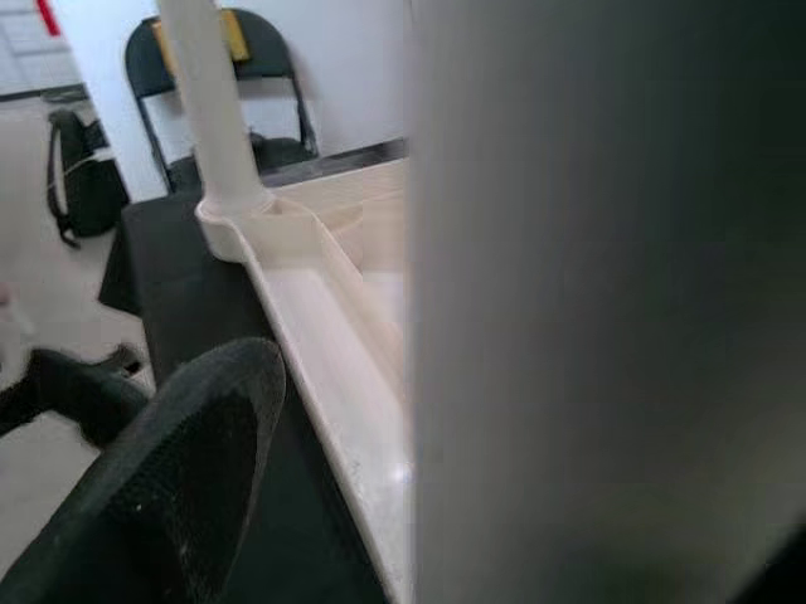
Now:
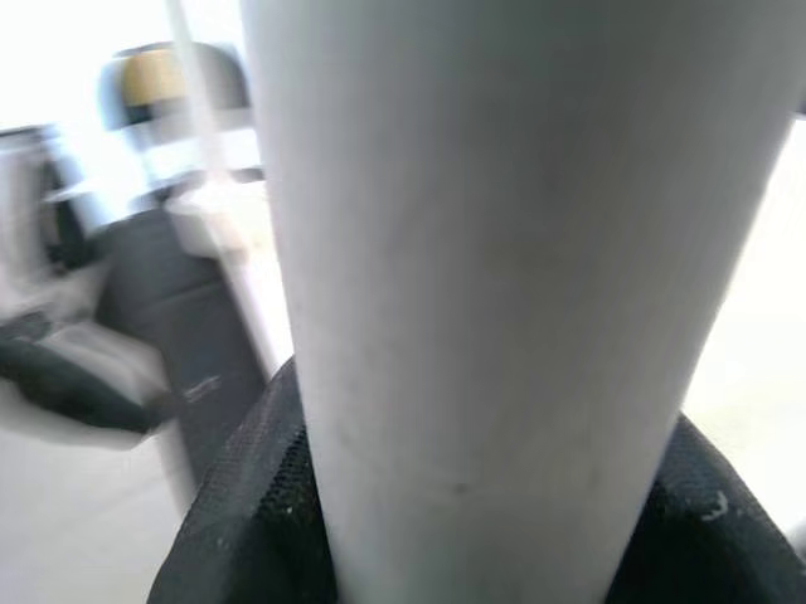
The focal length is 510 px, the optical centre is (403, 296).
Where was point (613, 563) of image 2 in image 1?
out of view
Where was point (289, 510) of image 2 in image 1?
on the gripper
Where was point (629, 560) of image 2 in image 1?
out of view
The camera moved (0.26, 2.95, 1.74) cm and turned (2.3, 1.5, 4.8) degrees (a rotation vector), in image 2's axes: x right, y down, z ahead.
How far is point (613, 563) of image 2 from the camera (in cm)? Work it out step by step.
In image 1: out of view, so can't triangulate
Estimated depth ≈ 6.0 cm
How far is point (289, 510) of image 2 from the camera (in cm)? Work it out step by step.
In image 1: it moves with the camera, so can't triangulate
Estimated depth ≈ 5.6 cm
